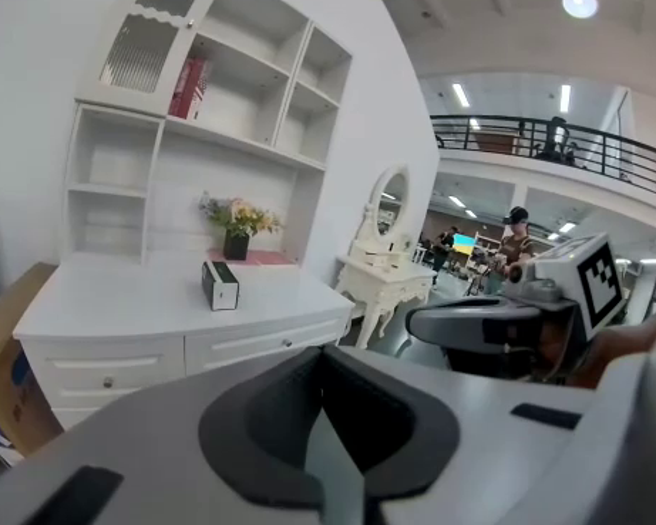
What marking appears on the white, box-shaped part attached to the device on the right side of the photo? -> It bears a black-and-white square marker with a blocky pattern.
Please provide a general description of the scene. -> The photo shows a white desk with drawers and a shelving unit above it, holding a dark pot of flowers and a small black-and-white box. A white vanity table with an oval mirror stands nearby, and a gripper occupies the foreground. In the background, a person wearing a cap is visible in a large indoor space with an upper level bordered by a dark railing.
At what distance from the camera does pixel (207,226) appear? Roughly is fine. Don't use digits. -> Ninety-three centimetres.
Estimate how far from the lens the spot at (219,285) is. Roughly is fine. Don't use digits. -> Fifty-four centimetres.
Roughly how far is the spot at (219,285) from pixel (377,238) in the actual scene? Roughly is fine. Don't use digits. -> One hundred forty-six centimetres.
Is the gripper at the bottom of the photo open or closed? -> It appears to be open.
